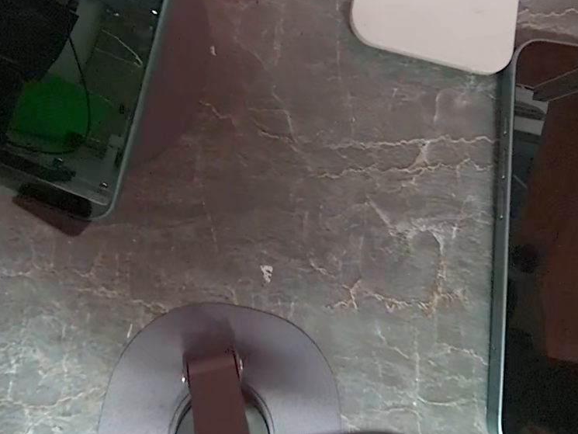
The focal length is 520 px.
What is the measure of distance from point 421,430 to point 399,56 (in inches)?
5.16

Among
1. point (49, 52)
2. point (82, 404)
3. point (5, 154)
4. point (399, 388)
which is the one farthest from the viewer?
point (399, 388)

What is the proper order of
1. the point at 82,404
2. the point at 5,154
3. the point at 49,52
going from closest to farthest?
1. the point at 49,52
2. the point at 5,154
3. the point at 82,404

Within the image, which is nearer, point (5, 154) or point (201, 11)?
point (5, 154)

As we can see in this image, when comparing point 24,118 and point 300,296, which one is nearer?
point 24,118

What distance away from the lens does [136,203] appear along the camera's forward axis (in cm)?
18.5

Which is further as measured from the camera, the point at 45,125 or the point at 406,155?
the point at 406,155

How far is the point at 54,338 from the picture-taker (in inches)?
7.01

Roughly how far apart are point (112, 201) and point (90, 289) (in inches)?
1.93

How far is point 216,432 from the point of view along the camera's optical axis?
0.499ft

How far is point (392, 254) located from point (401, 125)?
47 mm

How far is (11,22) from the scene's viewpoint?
0.368 ft

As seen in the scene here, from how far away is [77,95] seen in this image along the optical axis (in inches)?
4.85

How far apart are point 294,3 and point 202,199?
8.0 cm

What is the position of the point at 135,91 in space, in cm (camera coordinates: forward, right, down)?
(12.1, -3.7, -2.8)

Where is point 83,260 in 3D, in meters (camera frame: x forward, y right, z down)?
(0.181, -0.072, 0.013)

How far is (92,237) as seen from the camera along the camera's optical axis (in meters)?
0.182

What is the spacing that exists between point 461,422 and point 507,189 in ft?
0.269

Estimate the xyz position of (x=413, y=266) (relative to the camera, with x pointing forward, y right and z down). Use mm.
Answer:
(204, 46, 16)

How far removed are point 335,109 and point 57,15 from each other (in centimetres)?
11.4

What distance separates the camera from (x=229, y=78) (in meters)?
0.193

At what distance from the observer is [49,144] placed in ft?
0.440

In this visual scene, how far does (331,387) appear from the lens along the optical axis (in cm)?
19.6
